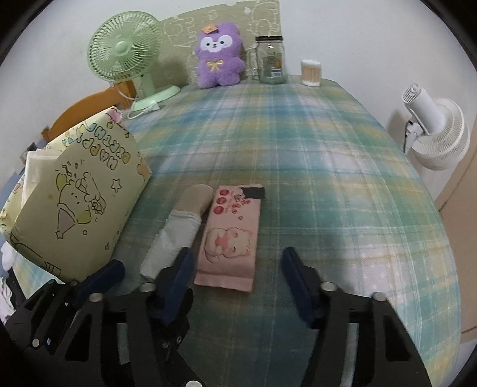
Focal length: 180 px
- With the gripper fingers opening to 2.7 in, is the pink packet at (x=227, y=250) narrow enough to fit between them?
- yes
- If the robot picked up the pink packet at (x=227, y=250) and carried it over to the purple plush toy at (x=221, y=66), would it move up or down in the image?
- up
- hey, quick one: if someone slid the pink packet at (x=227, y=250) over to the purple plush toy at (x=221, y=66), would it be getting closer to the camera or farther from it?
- farther
